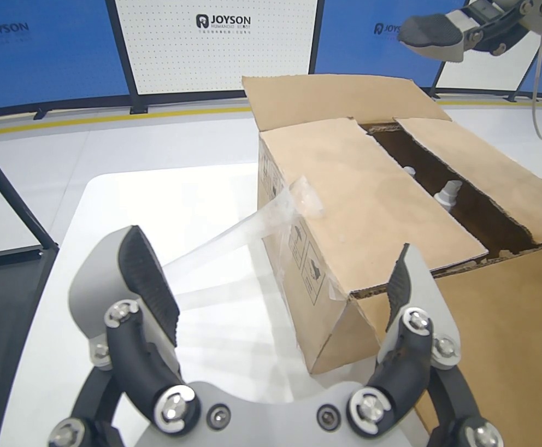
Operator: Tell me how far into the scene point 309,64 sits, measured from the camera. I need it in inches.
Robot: It's about 92.7 in away.
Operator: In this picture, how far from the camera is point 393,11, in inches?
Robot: 87.6 in, roughly.
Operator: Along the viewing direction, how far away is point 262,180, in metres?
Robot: Its depth is about 0.342 m.
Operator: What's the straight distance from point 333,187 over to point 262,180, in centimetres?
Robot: 12.1 cm or so.
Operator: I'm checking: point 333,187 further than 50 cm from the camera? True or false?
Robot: false
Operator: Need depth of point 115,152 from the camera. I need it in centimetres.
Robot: Around 178.3 cm.
